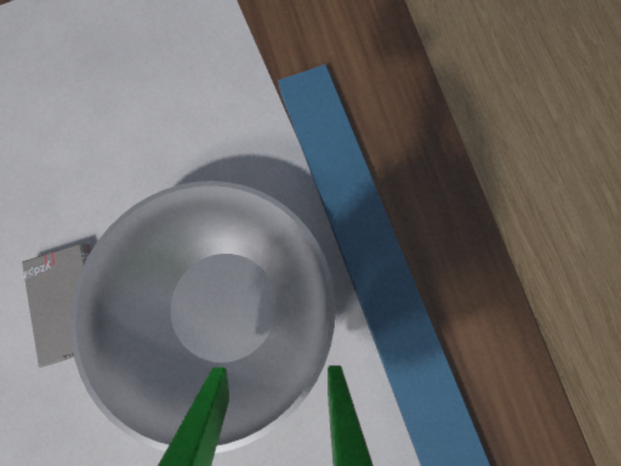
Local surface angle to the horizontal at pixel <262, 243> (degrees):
40
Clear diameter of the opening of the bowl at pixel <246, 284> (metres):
0.100
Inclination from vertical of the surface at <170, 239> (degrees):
46
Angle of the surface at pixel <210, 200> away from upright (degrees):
29
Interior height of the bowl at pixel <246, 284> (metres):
0.031
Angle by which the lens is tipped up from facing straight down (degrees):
11
